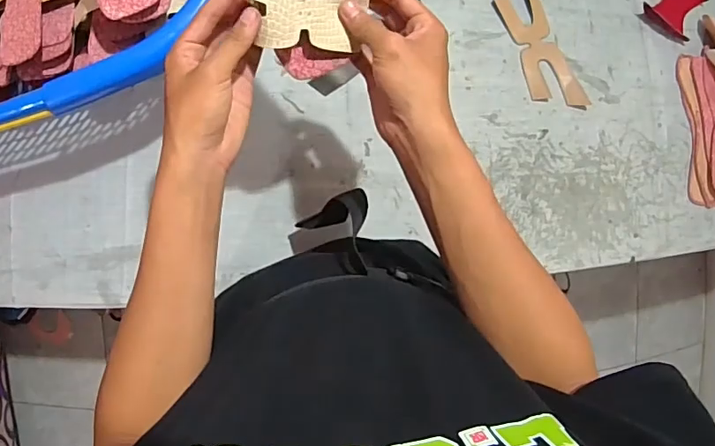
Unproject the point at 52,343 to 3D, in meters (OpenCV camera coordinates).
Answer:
(-0.885, 0.382, 1.409)

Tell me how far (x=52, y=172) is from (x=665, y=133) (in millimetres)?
940

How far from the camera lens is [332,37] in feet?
1.37

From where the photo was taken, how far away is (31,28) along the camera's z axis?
0.50m

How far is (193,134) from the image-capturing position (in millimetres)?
376

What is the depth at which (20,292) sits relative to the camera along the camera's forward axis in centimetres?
66.7

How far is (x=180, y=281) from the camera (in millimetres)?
391

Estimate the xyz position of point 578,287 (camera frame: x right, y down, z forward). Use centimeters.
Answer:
(65.7, 20.1, 151.7)

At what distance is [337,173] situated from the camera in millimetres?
719

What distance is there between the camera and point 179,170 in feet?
1.24

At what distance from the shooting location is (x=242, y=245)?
70.8 cm

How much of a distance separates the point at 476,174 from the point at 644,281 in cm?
140.2

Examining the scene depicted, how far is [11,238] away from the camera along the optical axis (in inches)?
26.52

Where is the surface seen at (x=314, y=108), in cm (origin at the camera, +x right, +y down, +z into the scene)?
(-5.6, -15.4, 72.0)
